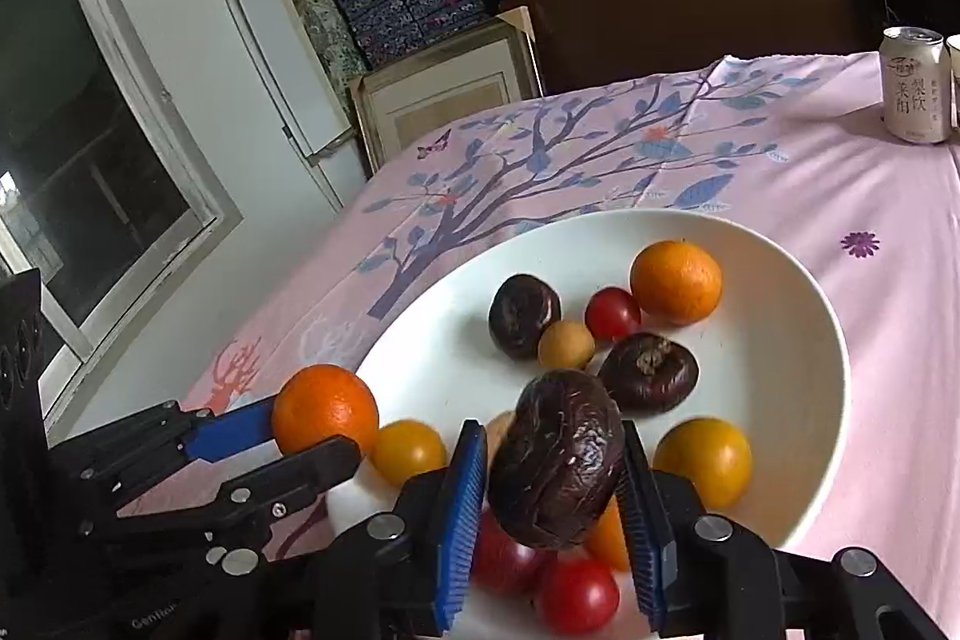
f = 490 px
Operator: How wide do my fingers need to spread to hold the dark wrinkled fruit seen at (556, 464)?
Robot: 26 mm
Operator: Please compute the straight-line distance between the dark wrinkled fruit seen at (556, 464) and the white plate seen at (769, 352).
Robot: 157 mm
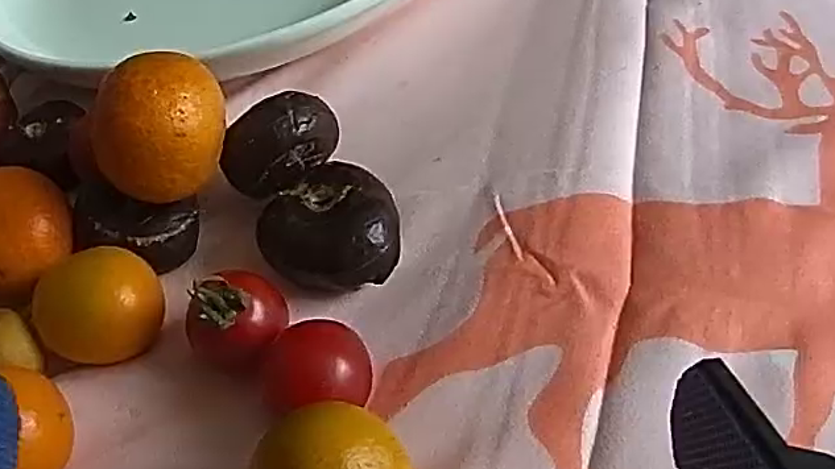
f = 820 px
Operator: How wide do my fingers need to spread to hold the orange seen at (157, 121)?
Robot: 42 mm
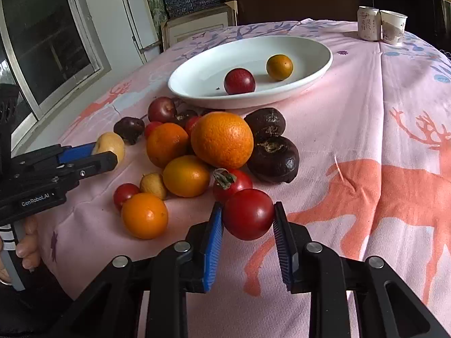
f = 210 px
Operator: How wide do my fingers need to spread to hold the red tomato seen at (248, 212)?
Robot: 28 mm
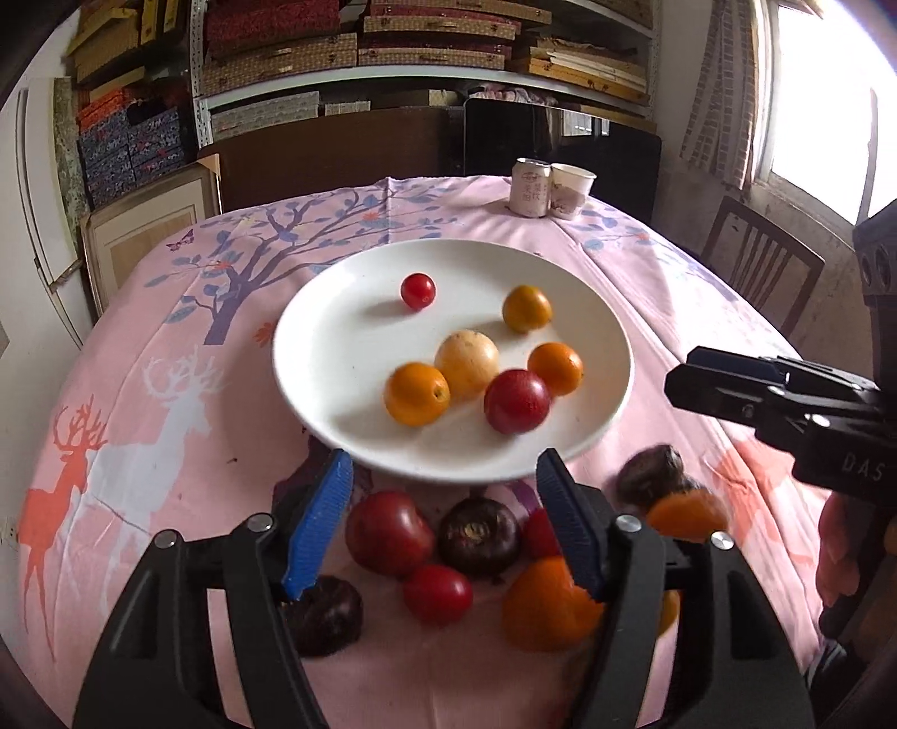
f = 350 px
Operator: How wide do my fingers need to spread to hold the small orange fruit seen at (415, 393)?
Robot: 36 mm
